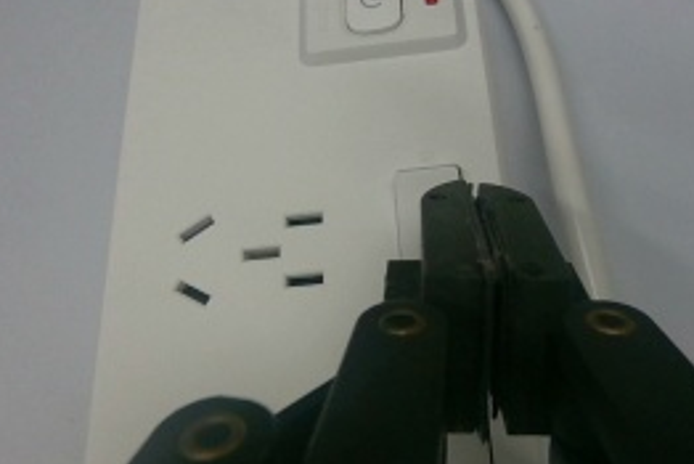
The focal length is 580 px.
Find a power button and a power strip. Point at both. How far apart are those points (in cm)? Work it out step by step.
Power button: pixel (374, 14), depth: about 13.3 cm
Power strip: pixel (308, 104), depth: about 13.0 cm
Gap in the image plane: about 2.6 cm
Depth gap = 13.3 - 13.0 = 0.3 cm
Distance = sqrt(gap in the image plane^2 + depth gap^2) = sqrt(2.6^2 + 0.3^2) = 2.6 cm
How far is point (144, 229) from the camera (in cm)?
12.3
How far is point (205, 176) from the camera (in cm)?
12.6
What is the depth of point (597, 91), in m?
0.151
